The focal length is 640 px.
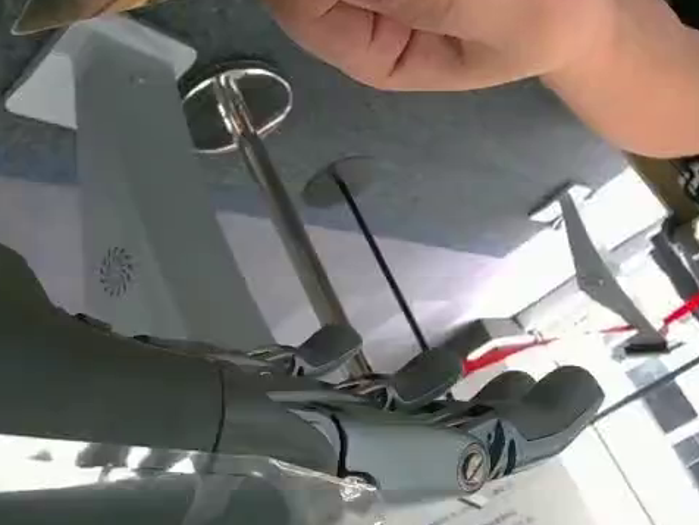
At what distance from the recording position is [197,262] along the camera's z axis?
116.0cm

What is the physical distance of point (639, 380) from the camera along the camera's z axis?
16.381ft

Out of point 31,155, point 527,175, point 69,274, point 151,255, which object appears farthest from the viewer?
point 527,175

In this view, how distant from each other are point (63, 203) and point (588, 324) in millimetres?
4392

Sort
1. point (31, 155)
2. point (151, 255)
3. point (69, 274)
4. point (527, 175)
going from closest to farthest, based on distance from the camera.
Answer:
point (151, 255), point (31, 155), point (69, 274), point (527, 175)

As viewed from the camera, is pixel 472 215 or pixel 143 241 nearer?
pixel 143 241

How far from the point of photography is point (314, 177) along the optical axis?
214.6cm

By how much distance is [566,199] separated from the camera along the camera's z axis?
3.243 m

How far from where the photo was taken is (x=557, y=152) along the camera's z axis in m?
2.830

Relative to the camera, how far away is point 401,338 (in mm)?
4252

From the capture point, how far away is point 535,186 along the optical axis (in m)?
3.073

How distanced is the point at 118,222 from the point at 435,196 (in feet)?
5.572

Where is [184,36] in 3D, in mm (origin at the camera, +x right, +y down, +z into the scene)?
(-357, -496, 1406)

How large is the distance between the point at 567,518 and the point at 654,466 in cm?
102.9

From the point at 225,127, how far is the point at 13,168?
19.92 inches

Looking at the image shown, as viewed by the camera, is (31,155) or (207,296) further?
(31,155)

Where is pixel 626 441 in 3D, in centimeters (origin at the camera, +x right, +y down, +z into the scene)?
(223.8, 144.8, 498.3)

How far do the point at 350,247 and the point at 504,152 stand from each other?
0.765 metres

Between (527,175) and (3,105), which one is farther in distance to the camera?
(527,175)

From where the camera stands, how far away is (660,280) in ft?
15.709

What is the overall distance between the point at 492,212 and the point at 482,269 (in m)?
0.770

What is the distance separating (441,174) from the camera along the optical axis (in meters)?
2.530

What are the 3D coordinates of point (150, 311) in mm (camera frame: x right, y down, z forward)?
(-327, 79, 1099)
